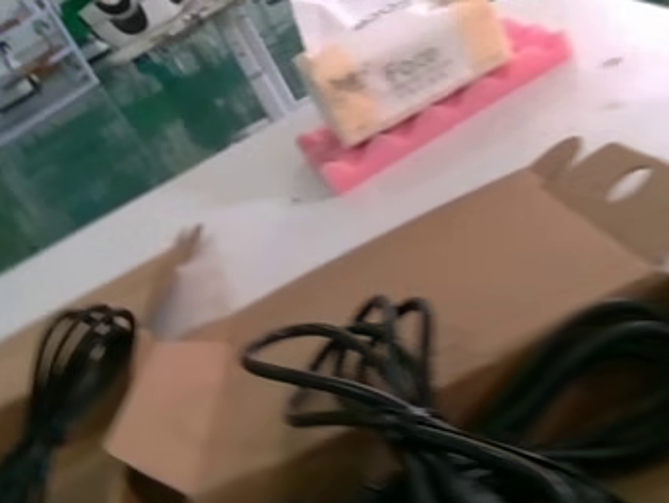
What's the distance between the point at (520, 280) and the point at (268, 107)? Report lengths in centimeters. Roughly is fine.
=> 178 centimeters
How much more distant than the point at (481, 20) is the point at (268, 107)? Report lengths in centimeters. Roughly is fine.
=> 150 centimeters
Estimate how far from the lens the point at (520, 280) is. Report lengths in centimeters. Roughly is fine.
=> 38 centimeters
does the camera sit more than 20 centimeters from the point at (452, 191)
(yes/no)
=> yes
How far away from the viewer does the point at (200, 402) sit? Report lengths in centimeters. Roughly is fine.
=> 42 centimeters
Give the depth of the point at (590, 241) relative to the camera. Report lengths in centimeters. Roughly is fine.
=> 37 centimeters
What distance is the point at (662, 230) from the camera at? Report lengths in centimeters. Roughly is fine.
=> 34 centimeters
